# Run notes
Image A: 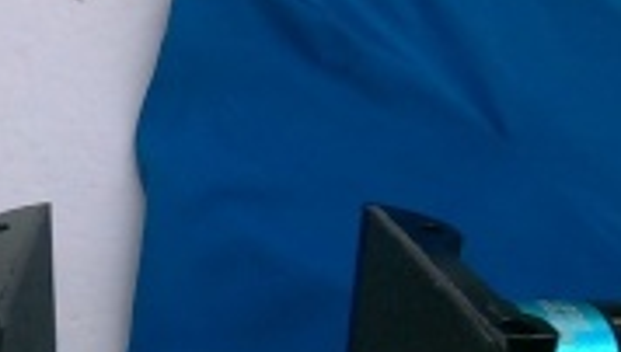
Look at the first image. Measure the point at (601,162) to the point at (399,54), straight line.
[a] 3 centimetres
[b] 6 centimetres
b
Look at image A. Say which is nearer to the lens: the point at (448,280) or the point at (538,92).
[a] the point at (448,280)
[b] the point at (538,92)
a
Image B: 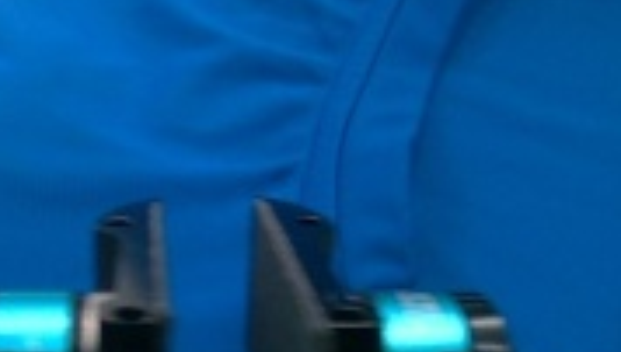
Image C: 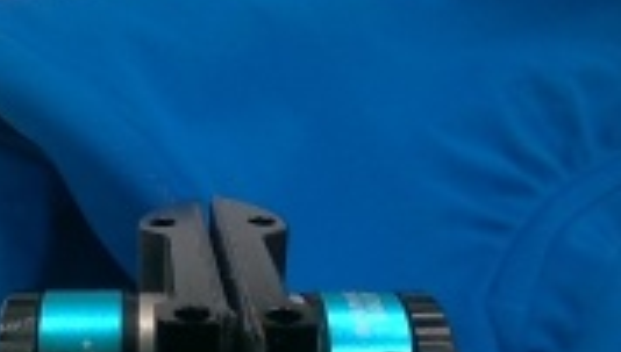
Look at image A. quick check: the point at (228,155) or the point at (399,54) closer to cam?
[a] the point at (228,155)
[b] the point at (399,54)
a
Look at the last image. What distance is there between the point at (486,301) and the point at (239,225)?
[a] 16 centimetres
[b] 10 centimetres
b
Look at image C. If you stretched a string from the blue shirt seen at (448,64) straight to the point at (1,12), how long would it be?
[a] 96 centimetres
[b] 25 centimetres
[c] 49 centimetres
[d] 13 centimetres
d
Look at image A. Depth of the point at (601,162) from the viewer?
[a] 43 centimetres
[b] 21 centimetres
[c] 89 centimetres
b
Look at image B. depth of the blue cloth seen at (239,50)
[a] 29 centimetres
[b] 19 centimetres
b
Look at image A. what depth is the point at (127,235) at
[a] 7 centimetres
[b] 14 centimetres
b
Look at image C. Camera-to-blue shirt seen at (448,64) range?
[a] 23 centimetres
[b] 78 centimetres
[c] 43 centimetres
a
